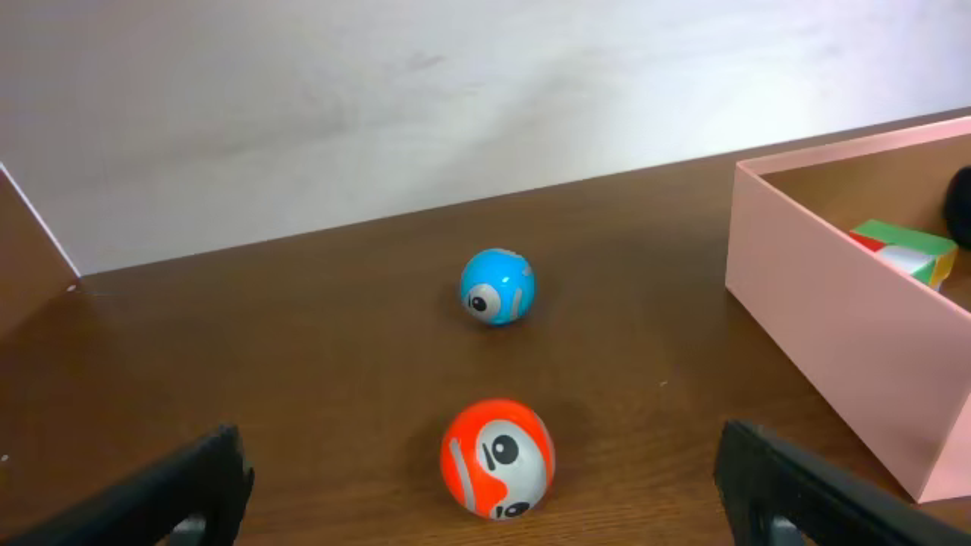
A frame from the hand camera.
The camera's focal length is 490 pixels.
Comparing how far the orange ball seen at 496,460 and the blue ball seen at 496,290 are from the camera, the farther is the blue ball.
The orange ball seen at 496,460 is approximately 2 inches in width.
Width-wise, the blue ball seen at 496,290 comes in at 2 inches.
